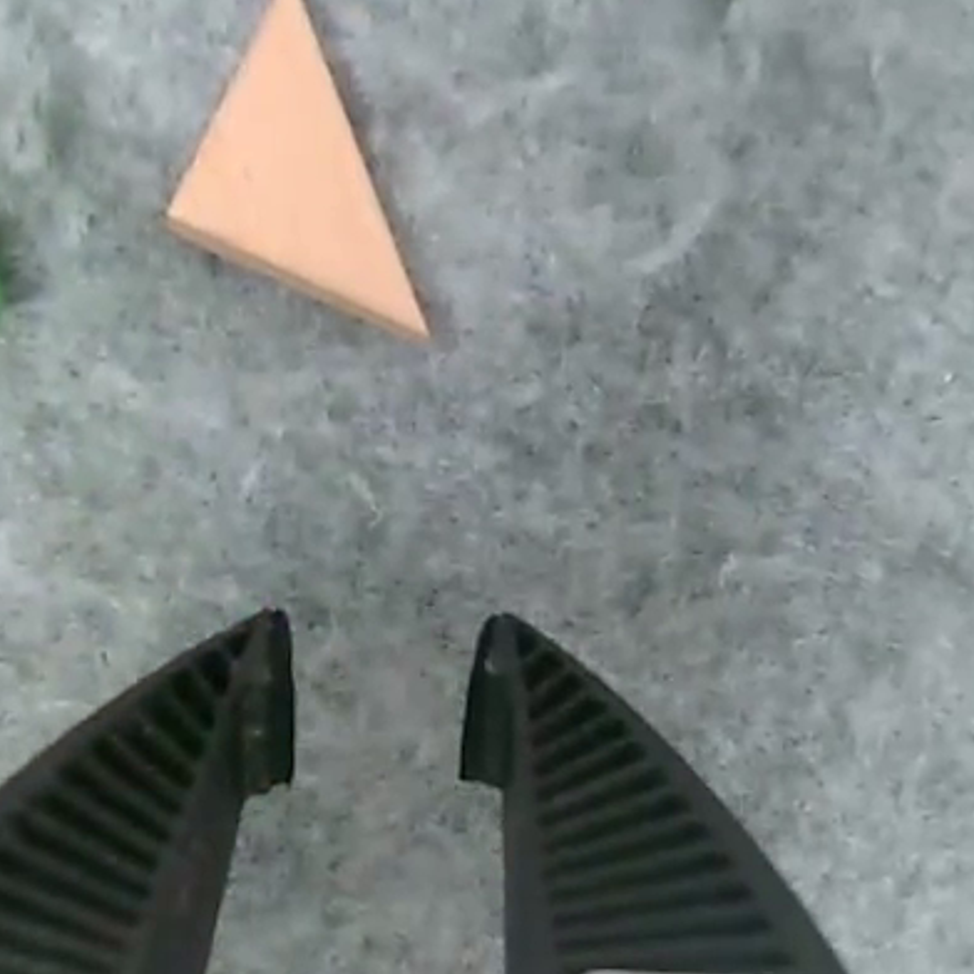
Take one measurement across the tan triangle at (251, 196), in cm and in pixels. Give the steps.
Actual size ≈ 2.5 cm
Edges: (170, 228), (362, 153)
Size in the image = √((362 - 170)² + (228 - 153)²) = 206 px
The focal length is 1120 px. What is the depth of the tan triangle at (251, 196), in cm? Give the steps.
Distance = focal length · actual size / size in the image = 1120 · 2.5 / 206 = 13.6 cm
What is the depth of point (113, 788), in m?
0.097
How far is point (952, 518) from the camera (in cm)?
16.3
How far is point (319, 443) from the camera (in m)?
0.144
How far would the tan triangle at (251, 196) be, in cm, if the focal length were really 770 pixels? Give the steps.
Distance = focal length · actual size / size in the image = 770 · 2.5 / 206 = 9.3 cm
